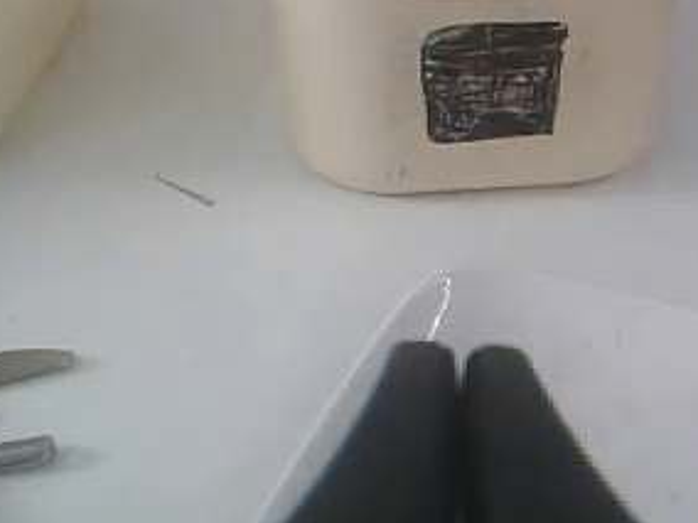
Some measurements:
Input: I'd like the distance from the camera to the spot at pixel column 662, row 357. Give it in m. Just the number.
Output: 0.377
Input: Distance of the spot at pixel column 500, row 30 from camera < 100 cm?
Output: Yes
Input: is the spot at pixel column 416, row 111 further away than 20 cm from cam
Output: Yes
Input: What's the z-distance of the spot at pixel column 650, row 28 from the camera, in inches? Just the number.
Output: 16.4
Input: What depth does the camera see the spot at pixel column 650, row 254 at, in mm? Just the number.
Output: 428
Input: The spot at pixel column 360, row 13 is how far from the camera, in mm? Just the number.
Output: 403
